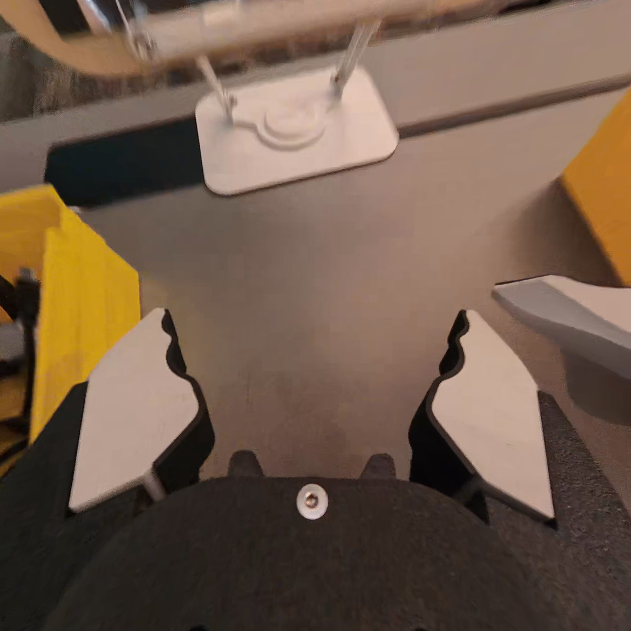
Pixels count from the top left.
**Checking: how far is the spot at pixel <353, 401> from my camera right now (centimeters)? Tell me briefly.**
Depth: 22.3 cm.

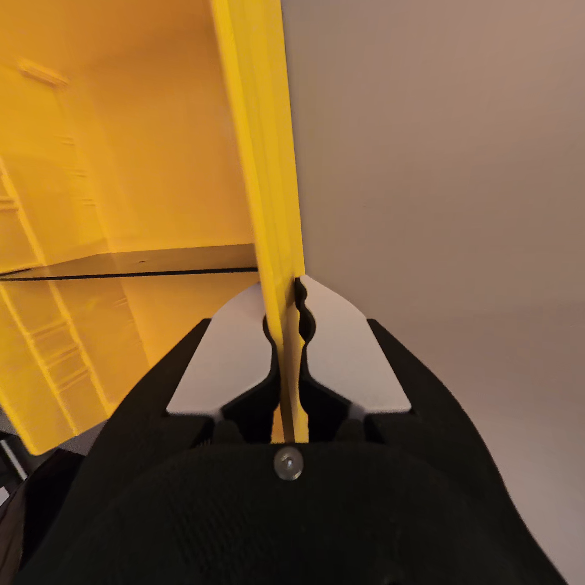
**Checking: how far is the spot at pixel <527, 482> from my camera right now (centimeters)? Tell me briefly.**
Depth: 19.4 cm.

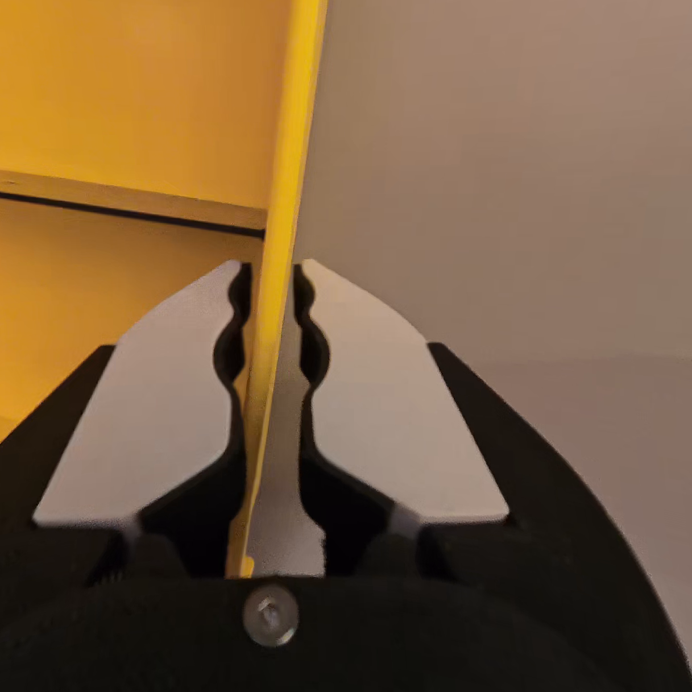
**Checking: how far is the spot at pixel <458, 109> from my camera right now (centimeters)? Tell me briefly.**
Depth: 17.2 cm.

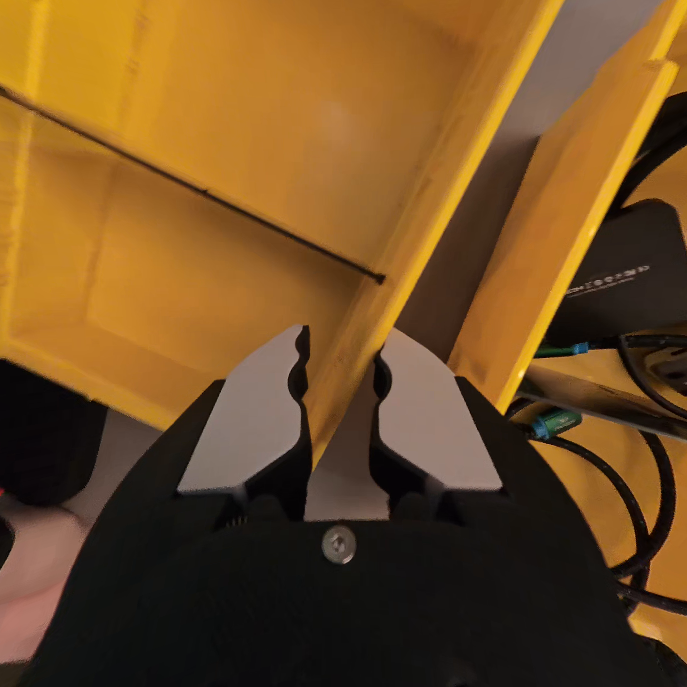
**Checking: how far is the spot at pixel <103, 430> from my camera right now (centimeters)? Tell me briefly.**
Depth: 25.7 cm.

